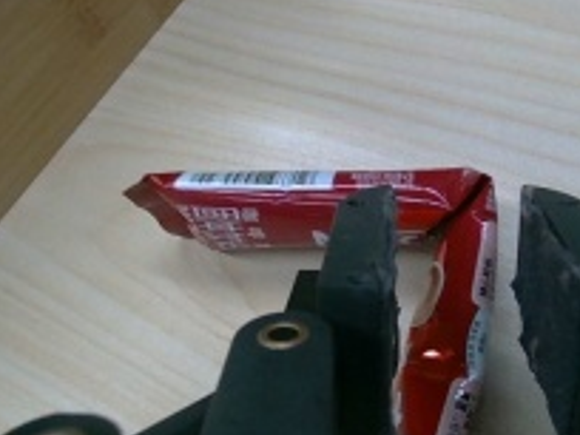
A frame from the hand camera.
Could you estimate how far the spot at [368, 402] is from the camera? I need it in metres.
0.074 m
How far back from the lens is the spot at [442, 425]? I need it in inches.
3.3 in
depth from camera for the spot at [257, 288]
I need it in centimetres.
14.7 cm
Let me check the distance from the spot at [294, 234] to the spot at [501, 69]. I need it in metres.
0.076 m
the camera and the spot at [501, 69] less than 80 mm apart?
no
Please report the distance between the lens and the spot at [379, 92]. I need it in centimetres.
16.6 cm
